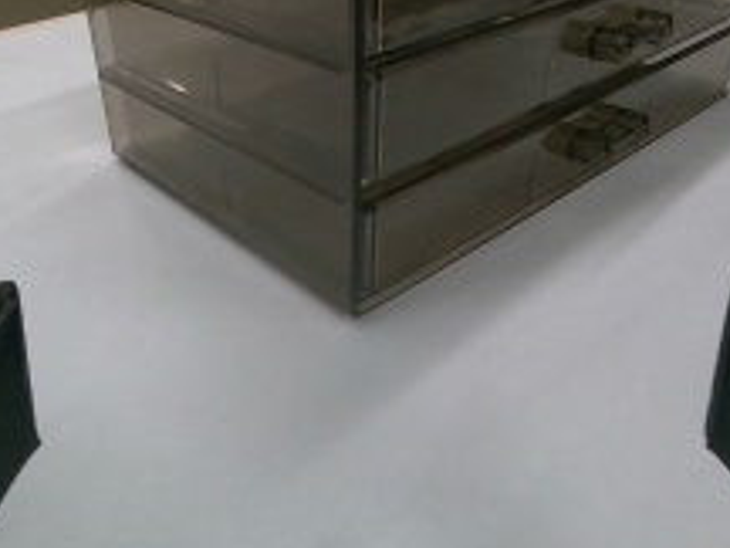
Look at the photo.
(1) What is the true 3D distance from the surface at (x=380, y=363) to the surface at (x=339, y=167) (metres)? Use a full sentence.
Solution: distance from the surface at (x=380, y=363) to the surface at (x=339, y=167) is roughly 0.051 m
(2) Give me the range from the camera to the surface at (x=8, y=458). Report lengths in metres. Use a full sentence.
Solution: Relative to the camera, the surface at (x=8, y=458) sits at a depth of 0.084 m.
(3) When you look at this picture and think about how far things are from the camera, which would you say is nearer, the surface at (x=380, y=363) or the surface at (x=305, y=519)? Use a full sentence.
Solution: In the comparison between the surface at (x=380, y=363) and the surface at (x=305, y=519), the closer to the camera is the surface at (x=305, y=519).
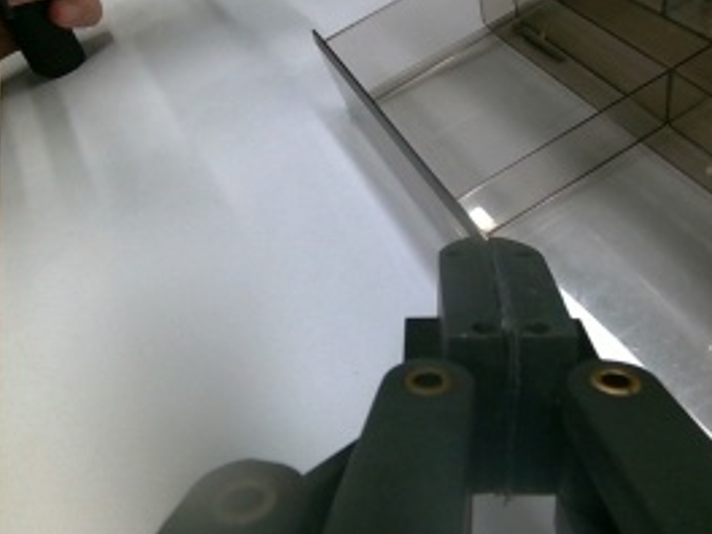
(4) What is the true 3D distance from the surface at (x=25, y=408) to the surface at (x=635, y=157) (metres)? Use a full sentence.
Solution: distance from the surface at (x=25, y=408) to the surface at (x=635, y=157) is roughly 0.172 m
(5) Give me the range from the camera to the surface at (x=25, y=408). Report lengths in metres. Use a full sentence.
Solution: Relative to the camera, the surface at (x=25, y=408) sits at a depth of 0.165 m.
(6) When you look at this picture and think about how far things are from the camera, which would you say is nearer, the surface at (x=165, y=249) or the surface at (x=656, y=289)? Use a full sentence.
Solution: In the comparison between the surface at (x=165, y=249) and the surface at (x=656, y=289), the closer to the camera is the surface at (x=656, y=289).
